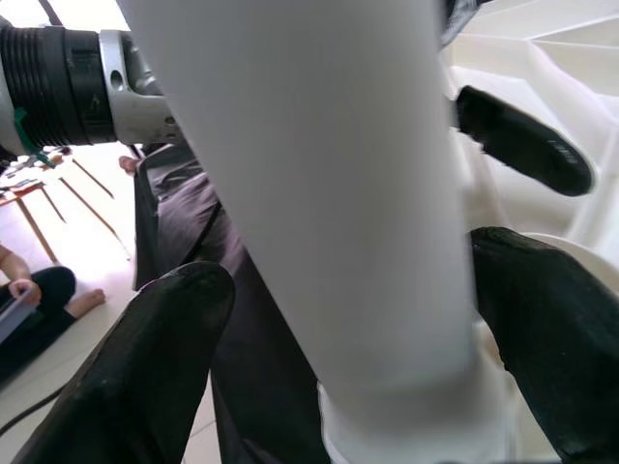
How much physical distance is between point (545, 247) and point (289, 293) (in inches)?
1.95

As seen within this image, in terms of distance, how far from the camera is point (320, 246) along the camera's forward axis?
0.065 meters

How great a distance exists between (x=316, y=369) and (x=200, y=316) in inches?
1.09

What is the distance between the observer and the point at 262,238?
0.070 metres

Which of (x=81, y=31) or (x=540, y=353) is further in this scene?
(x=81, y=31)

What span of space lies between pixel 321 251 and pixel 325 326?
17 millimetres

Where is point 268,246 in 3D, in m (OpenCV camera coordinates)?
(-0.007, 0.003, 0.070)

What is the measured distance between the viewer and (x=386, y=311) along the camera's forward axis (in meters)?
0.069

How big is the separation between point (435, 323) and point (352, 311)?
17 millimetres

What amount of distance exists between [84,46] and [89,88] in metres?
0.017

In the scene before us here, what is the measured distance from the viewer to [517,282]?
7.1 cm

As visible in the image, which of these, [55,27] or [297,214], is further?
[55,27]

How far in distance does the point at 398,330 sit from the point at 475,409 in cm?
3.2

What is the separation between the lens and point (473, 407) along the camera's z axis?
3.35 inches

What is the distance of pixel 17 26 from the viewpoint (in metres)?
0.164

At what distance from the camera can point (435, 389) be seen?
8.0 centimetres

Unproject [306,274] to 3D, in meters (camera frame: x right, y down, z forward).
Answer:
(-0.001, 0.008, 0.069)

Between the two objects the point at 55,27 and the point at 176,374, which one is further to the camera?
the point at 55,27

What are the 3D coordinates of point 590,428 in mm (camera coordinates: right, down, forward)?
(43, 31, 60)

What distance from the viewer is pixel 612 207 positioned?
222 mm

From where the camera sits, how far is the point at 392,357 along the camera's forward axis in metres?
0.076
